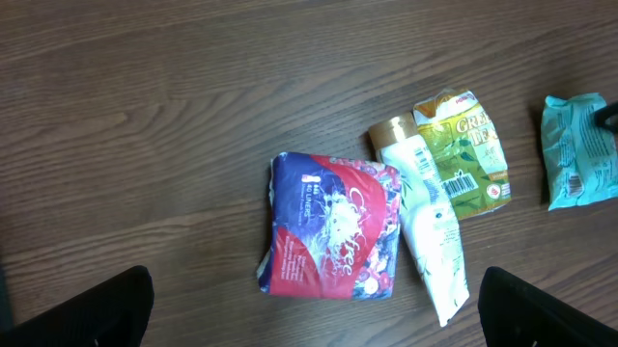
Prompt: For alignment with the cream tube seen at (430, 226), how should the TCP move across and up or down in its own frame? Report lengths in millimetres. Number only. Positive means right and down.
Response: [+120, +112]

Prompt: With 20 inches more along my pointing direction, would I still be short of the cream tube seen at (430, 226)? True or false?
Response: False.

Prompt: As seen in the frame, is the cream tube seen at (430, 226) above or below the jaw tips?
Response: Above.

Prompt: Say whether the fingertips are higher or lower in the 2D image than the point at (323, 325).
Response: Higher.

